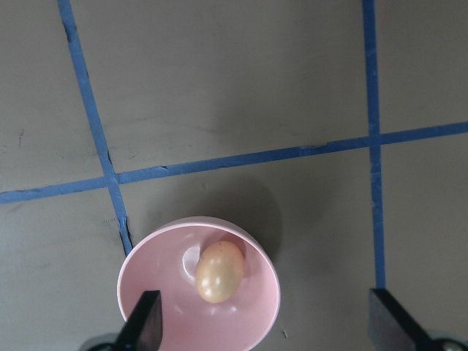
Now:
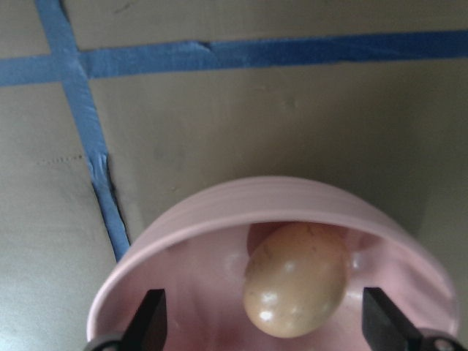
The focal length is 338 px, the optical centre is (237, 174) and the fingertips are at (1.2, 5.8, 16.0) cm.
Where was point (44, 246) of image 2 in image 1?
[95, 268]
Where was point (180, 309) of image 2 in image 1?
[168, 301]
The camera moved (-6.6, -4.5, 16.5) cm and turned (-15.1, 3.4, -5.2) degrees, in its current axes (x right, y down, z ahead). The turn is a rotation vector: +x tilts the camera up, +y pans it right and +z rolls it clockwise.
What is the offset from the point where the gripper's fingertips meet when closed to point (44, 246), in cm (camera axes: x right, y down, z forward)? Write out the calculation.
Match in image 1: (95, 268)
Lens distortion: small
Without the rotation = (95, 268) rotated by (15.1, -3.4, 5.2) degrees = (72, 164)
Parallax in y = 164 - 246 = -82 px
Pixels from centre = 164 - 174 = -10 px
Depth = (focal length * move down - pixels from centre * move ahead) / parallax = (338 * (-4.5) - (-10) * 16.5) / (-82) = (-1521 - (-165)) / (-82) = -1356 / (-82) = 16.5 cm
Right of the camera = (x - centre x) * depth / focal length = (44 - 237) * 16.5 / 338 = -9.4 cm
Down from the camera = (y - centre y) * depth / focal length = (246 - 174) * 16.5 / 338 = 3.5 cm
From the fingertips = (right, down, depth) - fingertips = (-9.4, 3.5, 16.5) - (1.2, 5.8, 16.0) = (-10.6, -2.3, 0.5) cm
Would closing now pinch that exact spot? no
